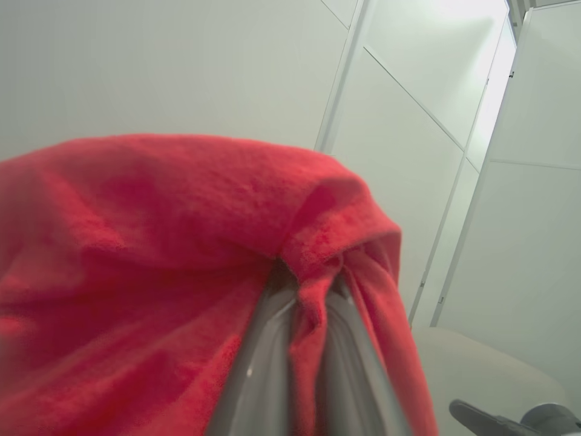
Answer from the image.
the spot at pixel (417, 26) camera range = 96 cm
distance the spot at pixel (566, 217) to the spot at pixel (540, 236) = 12 cm
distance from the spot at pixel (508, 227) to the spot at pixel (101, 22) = 156 cm
